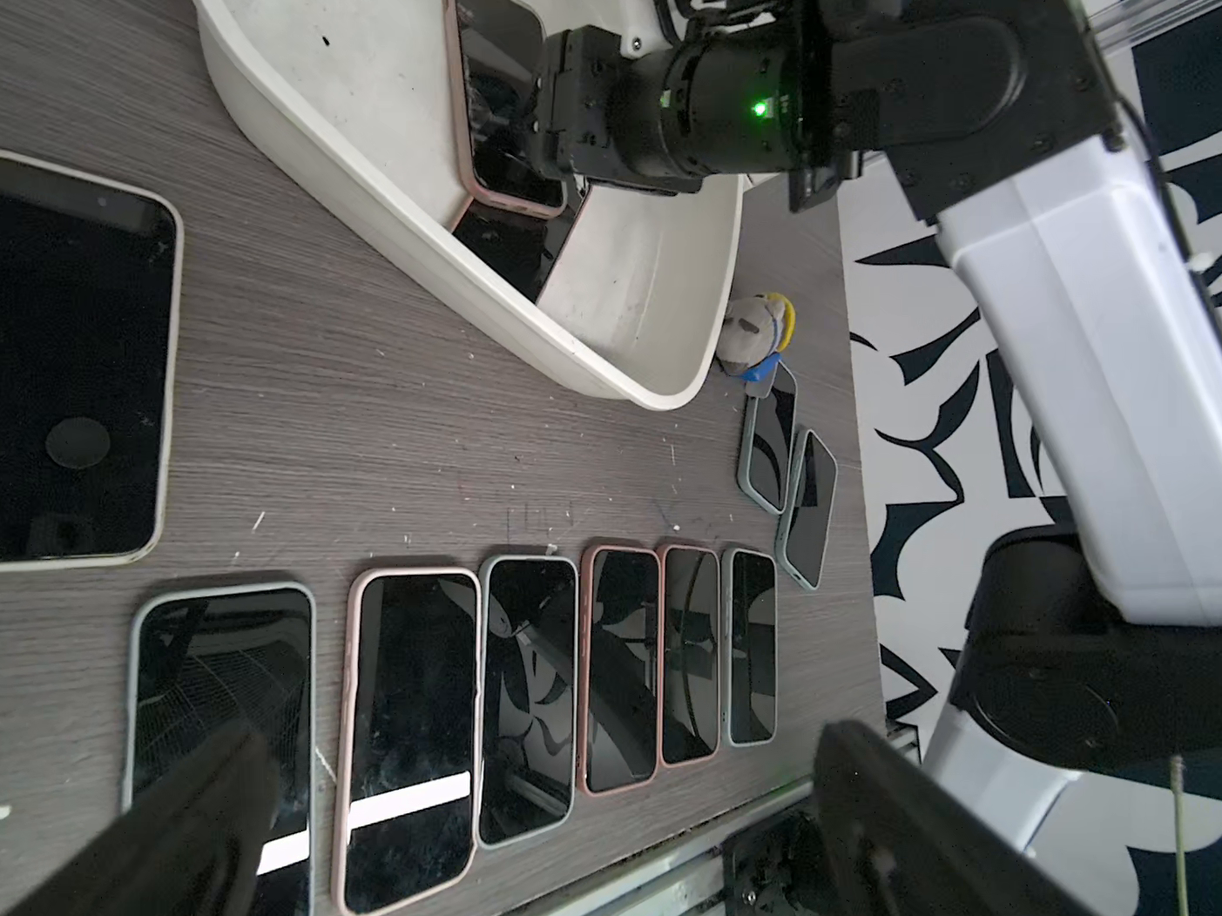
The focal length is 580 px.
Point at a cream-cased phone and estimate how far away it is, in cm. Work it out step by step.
Position in the image: (45, 360)
Edges: (28, 571), (65, 166)
Size in pixels = √((65 - 28)² + (571 - 166)²) = 407 px
Actual size ≈ 15.7 cm
Depth = focal length · actual size / size in pixels = 580 · 15.7 / 407 = 22.4 cm
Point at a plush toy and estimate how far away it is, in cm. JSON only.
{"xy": [759, 334], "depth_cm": 50.7}
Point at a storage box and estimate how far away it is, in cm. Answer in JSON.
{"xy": [332, 63], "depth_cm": 33.5}
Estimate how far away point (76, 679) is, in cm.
23.0
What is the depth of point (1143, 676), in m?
0.23
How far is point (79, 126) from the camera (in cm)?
25.5
